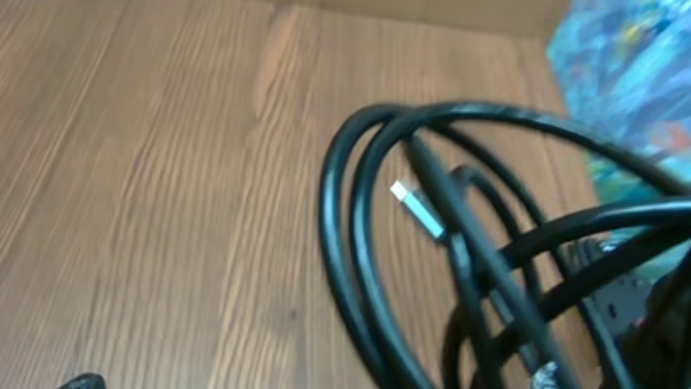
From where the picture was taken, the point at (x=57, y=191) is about 57.2 cm away.
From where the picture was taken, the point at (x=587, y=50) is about 94.1 cm away.
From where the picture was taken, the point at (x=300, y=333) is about 51.4 cm away.
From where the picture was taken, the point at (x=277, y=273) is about 55.1 cm away.
